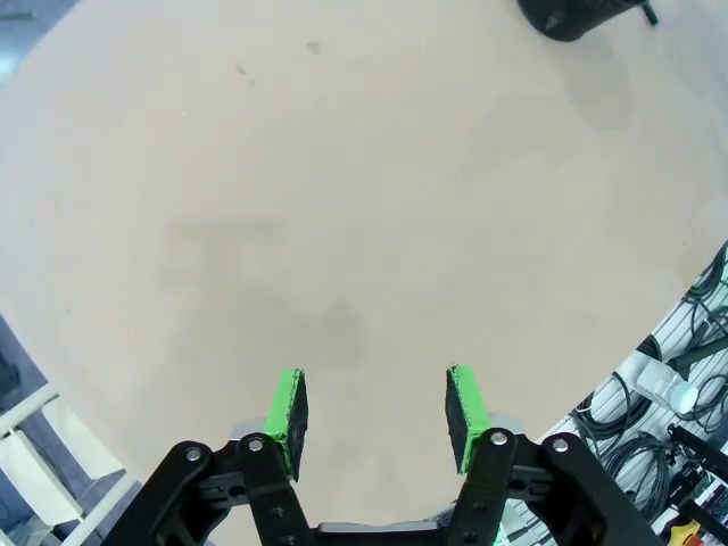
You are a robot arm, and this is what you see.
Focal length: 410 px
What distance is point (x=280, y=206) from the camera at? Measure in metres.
0.299
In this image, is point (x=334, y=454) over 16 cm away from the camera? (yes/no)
yes
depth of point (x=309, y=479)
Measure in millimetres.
348
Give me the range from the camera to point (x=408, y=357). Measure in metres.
0.334
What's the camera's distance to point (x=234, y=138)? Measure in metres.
0.286
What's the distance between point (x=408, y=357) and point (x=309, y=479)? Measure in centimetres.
14.9
